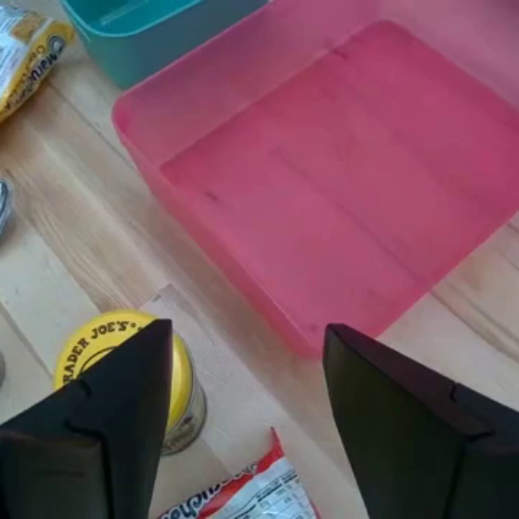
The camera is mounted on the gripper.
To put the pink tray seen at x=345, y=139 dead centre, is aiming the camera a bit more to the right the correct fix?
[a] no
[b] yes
[b]
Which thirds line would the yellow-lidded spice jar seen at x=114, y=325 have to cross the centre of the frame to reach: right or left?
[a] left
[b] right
[b]
